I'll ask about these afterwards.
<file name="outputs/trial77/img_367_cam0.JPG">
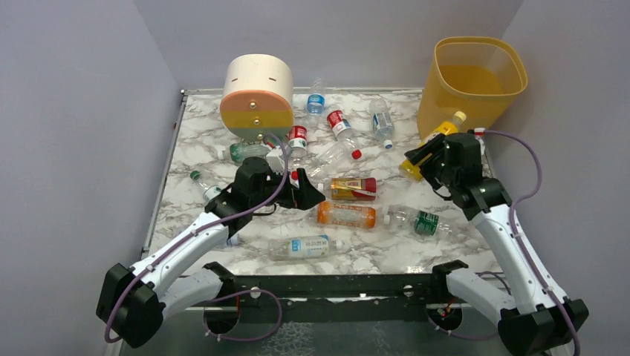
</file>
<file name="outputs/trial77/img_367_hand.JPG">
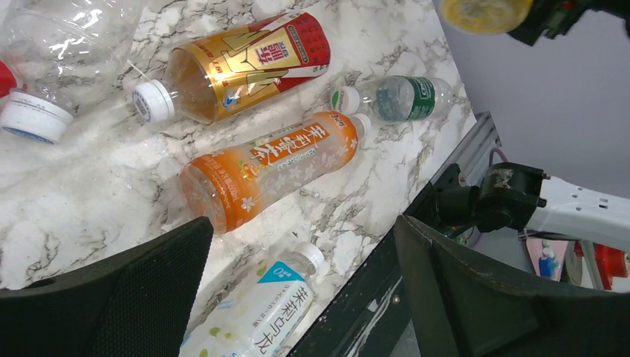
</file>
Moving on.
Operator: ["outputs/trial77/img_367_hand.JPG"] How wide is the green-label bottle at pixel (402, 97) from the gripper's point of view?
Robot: roughly 6.6 cm
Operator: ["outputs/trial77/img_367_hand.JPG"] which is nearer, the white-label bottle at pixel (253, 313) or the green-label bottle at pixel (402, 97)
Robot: the white-label bottle
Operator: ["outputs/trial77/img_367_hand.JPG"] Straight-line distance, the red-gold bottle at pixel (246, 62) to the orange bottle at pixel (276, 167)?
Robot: roughly 8.7 cm
